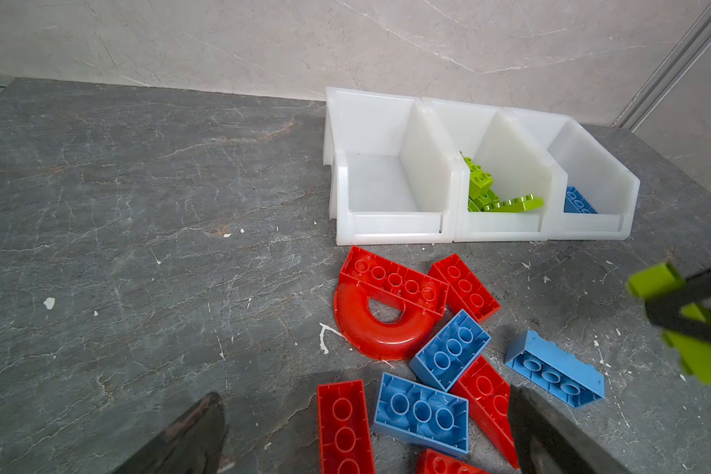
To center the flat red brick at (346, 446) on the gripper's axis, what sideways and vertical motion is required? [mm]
left by 14 mm; down by 100 mm
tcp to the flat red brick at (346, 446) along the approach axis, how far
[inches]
approx. 2.0 in
